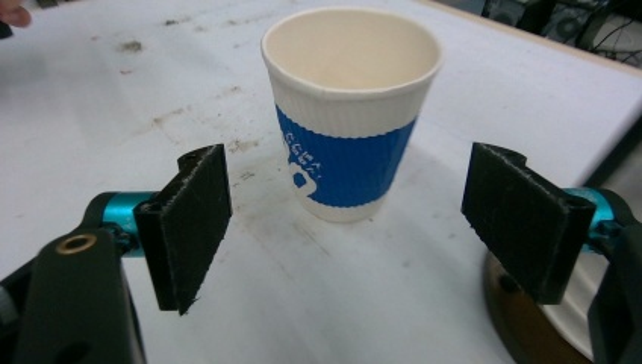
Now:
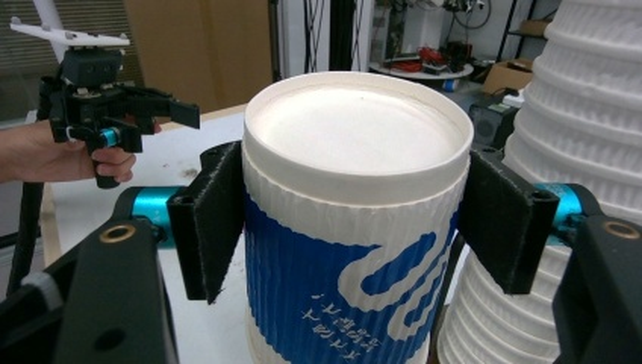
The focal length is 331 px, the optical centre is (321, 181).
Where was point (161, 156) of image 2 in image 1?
[89, 27]
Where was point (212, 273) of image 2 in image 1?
on the gripper
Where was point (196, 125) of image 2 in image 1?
out of view
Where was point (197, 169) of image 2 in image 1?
[141, 40]
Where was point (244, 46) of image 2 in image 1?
out of view
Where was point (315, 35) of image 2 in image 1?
out of view
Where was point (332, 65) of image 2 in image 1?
out of view
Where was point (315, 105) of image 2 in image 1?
out of view
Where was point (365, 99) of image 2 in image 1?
out of view
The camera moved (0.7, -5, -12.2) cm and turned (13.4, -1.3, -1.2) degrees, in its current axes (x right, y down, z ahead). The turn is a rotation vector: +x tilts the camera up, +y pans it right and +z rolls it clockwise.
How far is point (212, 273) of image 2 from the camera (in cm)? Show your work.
Match in image 1: it moves with the camera, so can't triangulate
Estimated depth ≈ 8.1 cm
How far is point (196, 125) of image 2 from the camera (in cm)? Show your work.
Match in image 1: out of view, so can't triangulate
Estimated depth ≈ 36.2 cm
